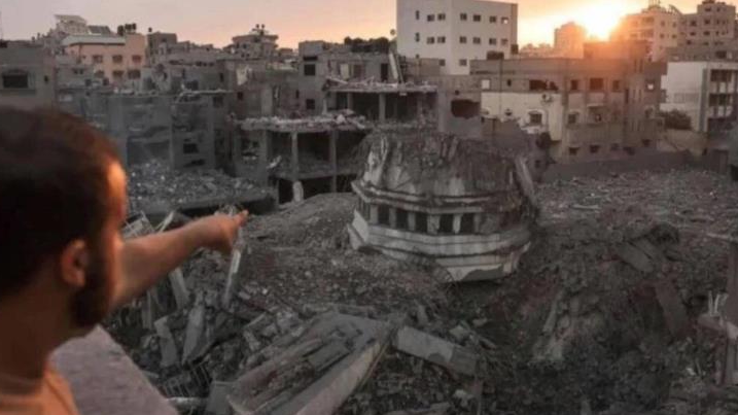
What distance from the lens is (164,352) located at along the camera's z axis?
1730 cm

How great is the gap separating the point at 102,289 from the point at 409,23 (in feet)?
218

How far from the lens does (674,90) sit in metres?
49.2

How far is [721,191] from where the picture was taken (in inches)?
1357

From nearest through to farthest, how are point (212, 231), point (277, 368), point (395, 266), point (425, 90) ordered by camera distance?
point (212, 231)
point (277, 368)
point (395, 266)
point (425, 90)

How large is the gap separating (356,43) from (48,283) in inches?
1953

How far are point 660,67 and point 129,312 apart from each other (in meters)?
35.8

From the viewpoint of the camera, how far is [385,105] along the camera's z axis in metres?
40.7

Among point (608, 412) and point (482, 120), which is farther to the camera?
point (482, 120)

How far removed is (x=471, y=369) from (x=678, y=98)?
39.0 m

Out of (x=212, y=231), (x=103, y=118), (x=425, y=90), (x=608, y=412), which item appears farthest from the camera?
(x=425, y=90)

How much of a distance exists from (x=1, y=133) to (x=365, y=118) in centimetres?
3870

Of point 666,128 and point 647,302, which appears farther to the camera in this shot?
point 666,128

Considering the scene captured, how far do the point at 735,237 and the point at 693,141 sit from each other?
3250 centimetres

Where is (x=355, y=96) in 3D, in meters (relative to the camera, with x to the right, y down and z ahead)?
(-0.70, -5.84, 41.32)

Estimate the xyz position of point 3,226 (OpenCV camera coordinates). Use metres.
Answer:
(-0.59, 0.03, 1.26)

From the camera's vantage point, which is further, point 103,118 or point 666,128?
point 666,128

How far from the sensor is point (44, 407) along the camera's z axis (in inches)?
59.3

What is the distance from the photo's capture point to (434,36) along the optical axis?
6389 cm

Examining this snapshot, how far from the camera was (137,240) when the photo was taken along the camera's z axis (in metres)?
2.04

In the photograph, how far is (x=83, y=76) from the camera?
47079 millimetres

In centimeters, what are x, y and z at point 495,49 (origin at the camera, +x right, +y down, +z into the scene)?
(1056, -1314, 6559)

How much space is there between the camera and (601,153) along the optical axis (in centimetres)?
4259
